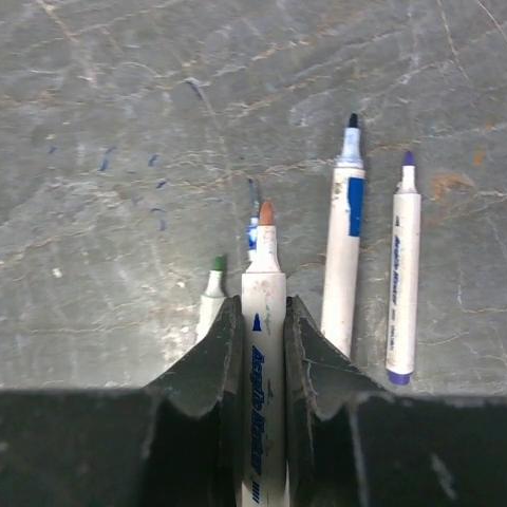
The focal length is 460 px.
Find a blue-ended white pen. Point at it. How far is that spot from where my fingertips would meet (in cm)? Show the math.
Where the fingertips would meet: pixel (267, 306), depth ≈ 15.0 cm
Blue-ended white pen: pixel (407, 198), depth ≈ 21.7 cm
Ahead = object depth - fingertip depth = 21.7 - 15.0 = 6.7 cm
Right of the fingertips ≈ 6.6 cm
Down from the fingertips ≈ -4.4 cm
Distance = √(ahead² + right² + down²) = √(6.7² + 6.6² + (-4.4)²) = 10.4 cm
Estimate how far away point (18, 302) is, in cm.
25.9
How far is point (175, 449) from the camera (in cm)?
4.2
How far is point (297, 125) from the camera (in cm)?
22.9
